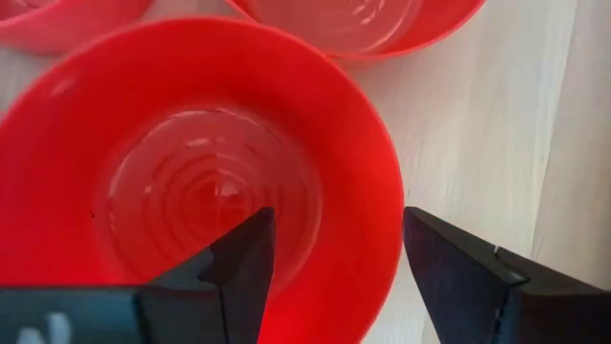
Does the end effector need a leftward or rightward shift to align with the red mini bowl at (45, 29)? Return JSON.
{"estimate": "left"}

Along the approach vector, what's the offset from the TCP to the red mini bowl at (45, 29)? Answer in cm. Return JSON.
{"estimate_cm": 5}

